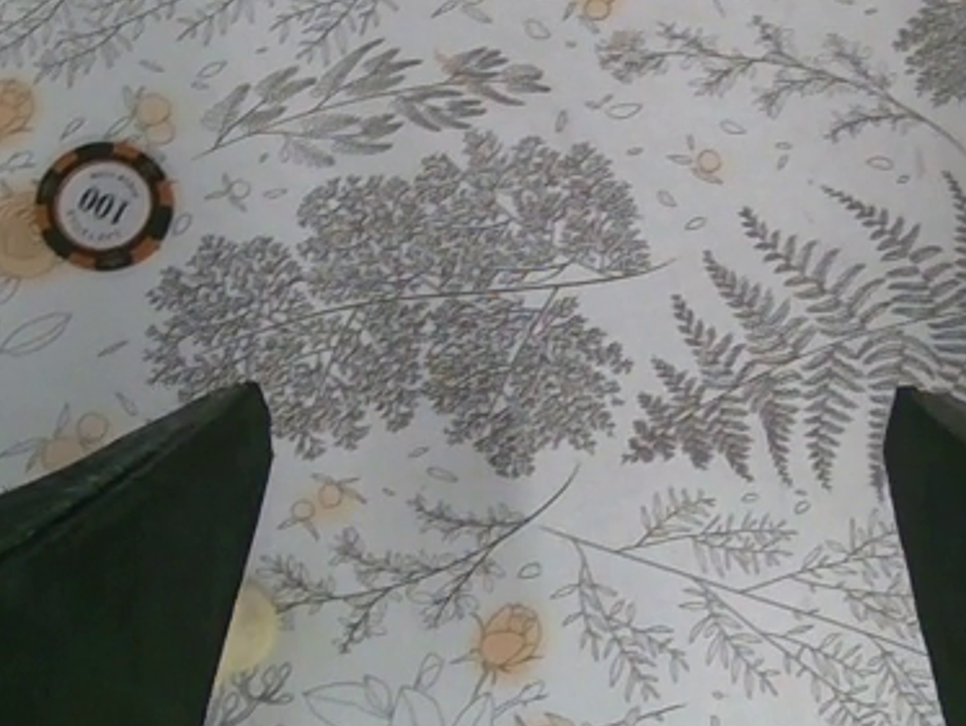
- Is the poker chip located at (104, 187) too wide for a 6 centimeters grip? Format: JSON
- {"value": false}
- Which way, right or left, should the poker chip be shifted to be centred horizontally in the image? Format: JSON
- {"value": "right"}
